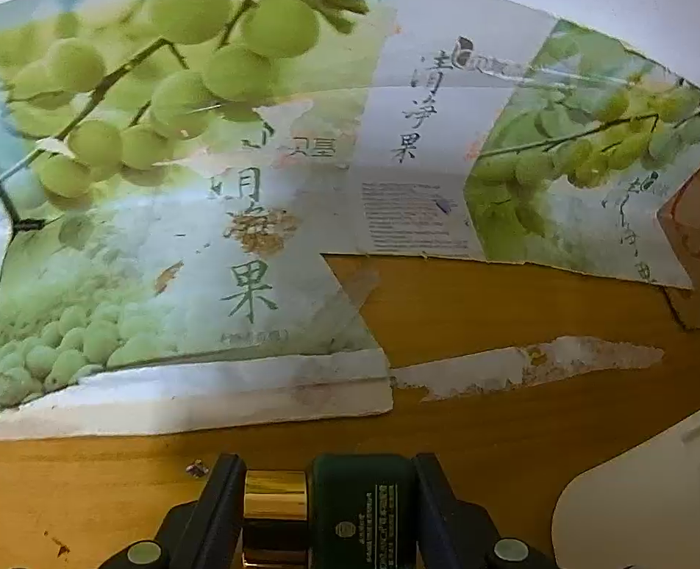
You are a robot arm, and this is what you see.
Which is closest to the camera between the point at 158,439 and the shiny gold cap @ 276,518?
The shiny gold cap @ 276,518.
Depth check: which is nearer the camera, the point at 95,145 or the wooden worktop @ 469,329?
The point at 95,145.
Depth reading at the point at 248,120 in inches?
About 6.3 in.
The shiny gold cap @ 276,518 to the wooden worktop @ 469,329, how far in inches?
About 4.5 in.
